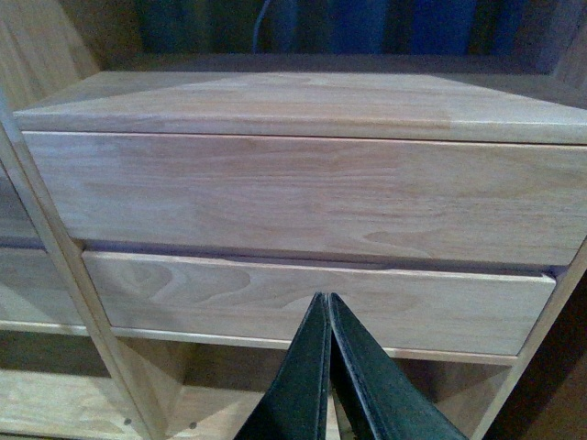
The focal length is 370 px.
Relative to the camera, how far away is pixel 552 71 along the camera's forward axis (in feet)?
1.357

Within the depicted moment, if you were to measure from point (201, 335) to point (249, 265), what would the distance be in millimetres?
159

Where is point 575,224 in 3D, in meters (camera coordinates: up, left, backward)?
(0.000, -0.266, -0.341)

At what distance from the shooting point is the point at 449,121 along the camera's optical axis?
0.301m

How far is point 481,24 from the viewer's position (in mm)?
585

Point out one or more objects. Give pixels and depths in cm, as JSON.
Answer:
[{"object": "drawer fronts", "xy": [302, 198], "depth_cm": 35.4}]

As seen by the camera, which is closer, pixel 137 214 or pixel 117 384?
pixel 137 214

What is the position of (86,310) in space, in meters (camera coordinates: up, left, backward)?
(-0.118, 0.284, -0.497)

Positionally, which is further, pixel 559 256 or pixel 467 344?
pixel 467 344

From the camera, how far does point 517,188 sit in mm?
326

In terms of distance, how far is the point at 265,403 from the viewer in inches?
2.45

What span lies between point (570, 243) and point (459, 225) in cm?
11.0

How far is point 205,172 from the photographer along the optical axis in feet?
1.143

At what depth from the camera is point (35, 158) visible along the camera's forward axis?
0.359 meters

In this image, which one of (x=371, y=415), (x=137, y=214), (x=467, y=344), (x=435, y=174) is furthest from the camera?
(x=467, y=344)

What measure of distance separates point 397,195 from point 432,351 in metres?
0.249

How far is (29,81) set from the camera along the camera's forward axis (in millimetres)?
360

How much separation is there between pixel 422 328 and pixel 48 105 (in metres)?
0.481
